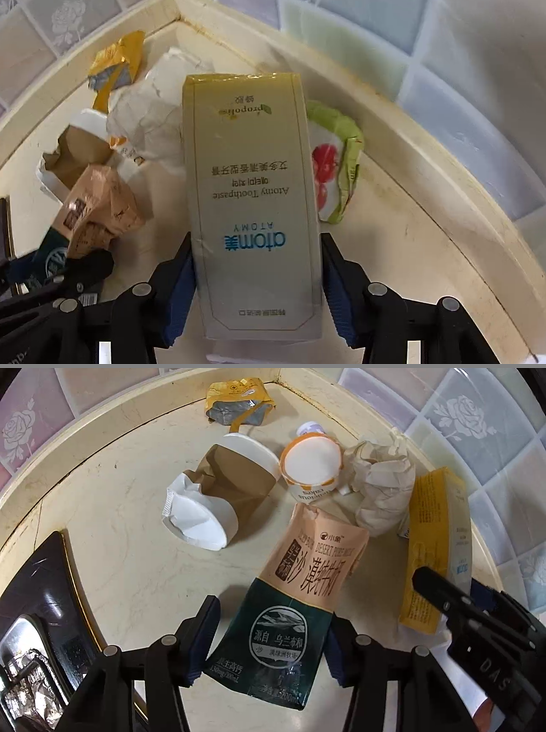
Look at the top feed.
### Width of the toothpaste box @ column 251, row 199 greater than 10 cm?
No

